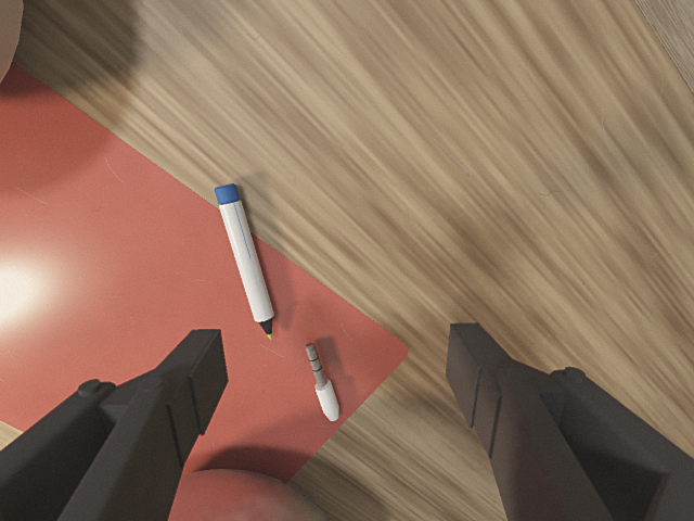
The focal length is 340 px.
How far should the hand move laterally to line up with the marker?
Roughly 0.049 metres to the left.
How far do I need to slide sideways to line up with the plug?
0.010 metres to the left, approximately.
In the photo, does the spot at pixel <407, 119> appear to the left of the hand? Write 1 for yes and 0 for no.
0
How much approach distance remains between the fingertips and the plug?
Approximately 0.075 metres.
